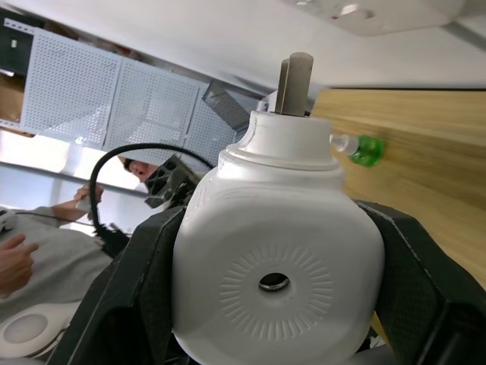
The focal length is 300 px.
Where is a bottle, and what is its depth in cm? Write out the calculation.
Pixel: (277, 269)
Endpoints: (176, 238), (381, 238)
Size in the image = 381 - 176 = 205 px
Real size ≈ 5.3 cm
Distance from the camera = focal length × real size / size in the image = 300 × 5.3 / 205 = 7.8 cm
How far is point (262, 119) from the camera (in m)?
0.077
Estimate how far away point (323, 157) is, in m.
0.078
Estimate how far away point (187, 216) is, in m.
0.078
